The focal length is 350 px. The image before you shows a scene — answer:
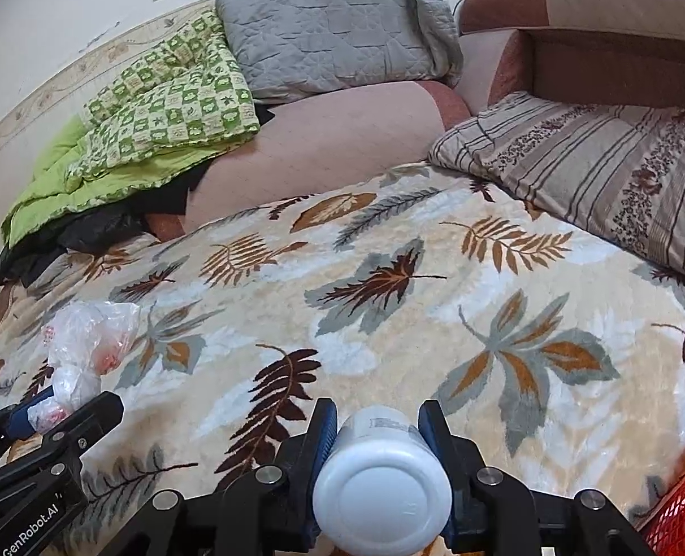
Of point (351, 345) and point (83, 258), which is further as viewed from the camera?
point (83, 258)

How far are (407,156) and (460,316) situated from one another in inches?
21.08

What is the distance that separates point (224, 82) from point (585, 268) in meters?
0.730

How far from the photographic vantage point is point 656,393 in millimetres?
169

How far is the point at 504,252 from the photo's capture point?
37.0cm

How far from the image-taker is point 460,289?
0.330m

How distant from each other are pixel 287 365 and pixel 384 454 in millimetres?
234

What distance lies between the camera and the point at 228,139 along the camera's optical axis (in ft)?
2.139

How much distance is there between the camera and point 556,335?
24.5 cm

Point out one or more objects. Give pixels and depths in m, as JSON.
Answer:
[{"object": "white bottle", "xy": [382, 488], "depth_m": 0.063}]

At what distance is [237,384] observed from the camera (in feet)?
0.917

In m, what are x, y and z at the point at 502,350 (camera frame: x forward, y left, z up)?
(0.249, -0.126, -0.056)

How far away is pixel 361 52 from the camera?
2.415 feet

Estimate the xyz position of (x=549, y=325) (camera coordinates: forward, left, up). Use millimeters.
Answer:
(258, -176, -38)

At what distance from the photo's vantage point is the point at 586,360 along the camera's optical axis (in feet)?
0.705

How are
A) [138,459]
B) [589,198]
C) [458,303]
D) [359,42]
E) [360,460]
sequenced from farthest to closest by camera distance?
[359,42]
[589,198]
[458,303]
[138,459]
[360,460]

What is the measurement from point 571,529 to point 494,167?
0.592 meters

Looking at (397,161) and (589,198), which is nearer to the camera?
(589,198)
